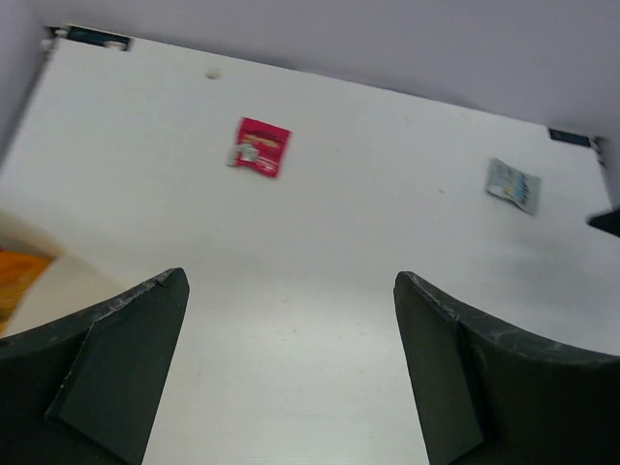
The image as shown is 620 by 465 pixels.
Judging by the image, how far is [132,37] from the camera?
0.69m

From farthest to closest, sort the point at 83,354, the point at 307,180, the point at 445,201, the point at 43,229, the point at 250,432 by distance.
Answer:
the point at 445,201, the point at 307,180, the point at 43,229, the point at 250,432, the point at 83,354

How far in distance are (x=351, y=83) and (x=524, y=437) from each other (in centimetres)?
76.8

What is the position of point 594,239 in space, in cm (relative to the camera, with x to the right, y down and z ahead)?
(56.5, 0.7, 72.9)

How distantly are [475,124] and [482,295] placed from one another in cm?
36.7

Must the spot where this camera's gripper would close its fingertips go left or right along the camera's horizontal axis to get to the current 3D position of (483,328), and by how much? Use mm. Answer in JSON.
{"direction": "right", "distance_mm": 47}

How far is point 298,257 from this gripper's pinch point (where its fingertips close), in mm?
443

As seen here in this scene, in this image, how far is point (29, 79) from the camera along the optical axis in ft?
2.12

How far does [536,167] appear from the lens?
771 millimetres

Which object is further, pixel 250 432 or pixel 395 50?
pixel 395 50

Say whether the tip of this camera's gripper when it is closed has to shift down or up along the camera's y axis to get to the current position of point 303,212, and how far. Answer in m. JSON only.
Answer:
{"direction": "up", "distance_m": 0.055}

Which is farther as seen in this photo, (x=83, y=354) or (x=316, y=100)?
(x=316, y=100)

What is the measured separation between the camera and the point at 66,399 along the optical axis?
77 mm

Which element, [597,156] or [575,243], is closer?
[575,243]

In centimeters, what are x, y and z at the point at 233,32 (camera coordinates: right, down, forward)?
(-12.3, -36.3, 67.4)

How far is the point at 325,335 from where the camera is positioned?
55.5 cm

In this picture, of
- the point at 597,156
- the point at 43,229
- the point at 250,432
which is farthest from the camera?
the point at 597,156

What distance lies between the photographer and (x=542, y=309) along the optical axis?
2.122 feet

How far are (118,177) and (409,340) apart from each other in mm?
568

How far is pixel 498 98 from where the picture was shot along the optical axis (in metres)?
0.77

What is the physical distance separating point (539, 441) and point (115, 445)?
95 millimetres

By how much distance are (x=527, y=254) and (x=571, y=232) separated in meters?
0.12

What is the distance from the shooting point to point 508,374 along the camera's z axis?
0.217 feet

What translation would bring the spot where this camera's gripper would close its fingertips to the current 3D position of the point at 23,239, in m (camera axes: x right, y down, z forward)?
(-0.312, -0.013, 0.278)

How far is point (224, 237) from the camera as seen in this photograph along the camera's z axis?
1.902 feet

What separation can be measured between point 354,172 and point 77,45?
53.1 centimetres

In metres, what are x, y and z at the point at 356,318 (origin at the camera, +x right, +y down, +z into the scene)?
(0.080, 0.124, 0.574)
